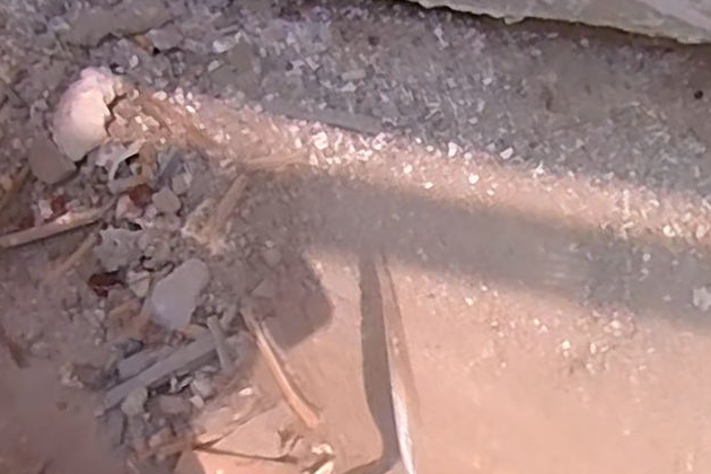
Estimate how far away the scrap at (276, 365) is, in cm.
54.5
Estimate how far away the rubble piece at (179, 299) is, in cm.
55.4
